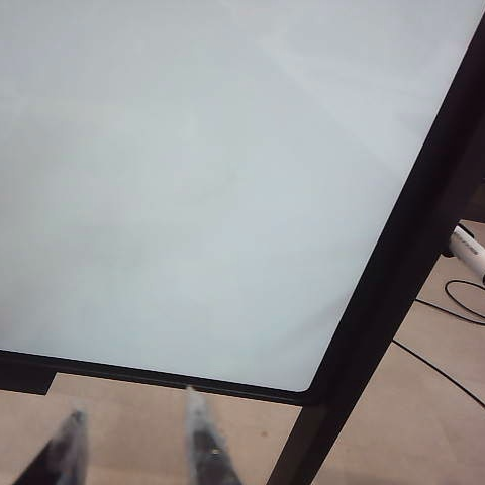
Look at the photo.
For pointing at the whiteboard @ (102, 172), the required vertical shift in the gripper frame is down.
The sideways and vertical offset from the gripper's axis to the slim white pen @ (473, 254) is 181 mm to the right and 69 mm down.
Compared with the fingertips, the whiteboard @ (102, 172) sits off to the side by 44 mm to the left.
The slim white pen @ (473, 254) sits 259 mm from the gripper's fingertips.
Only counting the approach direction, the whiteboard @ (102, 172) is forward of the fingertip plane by 205 mm.
